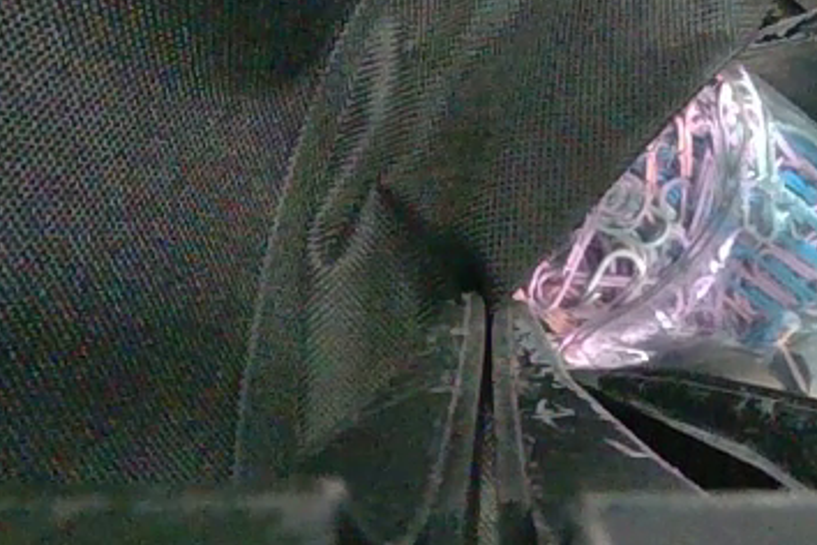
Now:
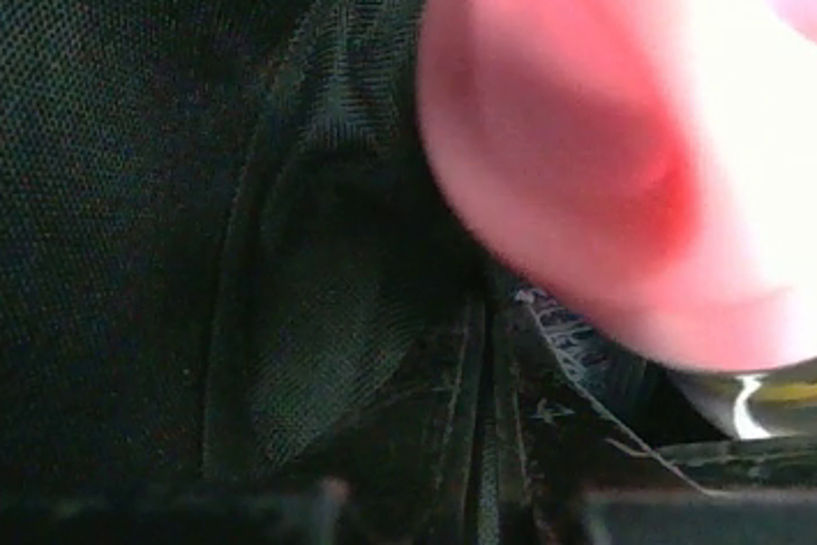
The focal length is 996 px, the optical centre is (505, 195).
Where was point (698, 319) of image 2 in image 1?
moved
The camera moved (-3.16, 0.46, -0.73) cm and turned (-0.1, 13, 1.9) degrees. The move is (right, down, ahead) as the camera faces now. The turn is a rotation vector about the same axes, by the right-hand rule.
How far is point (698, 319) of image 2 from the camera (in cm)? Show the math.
Same point in image 1: it moved, so can't triangulate
Depth by eye ≈ 8.0 cm
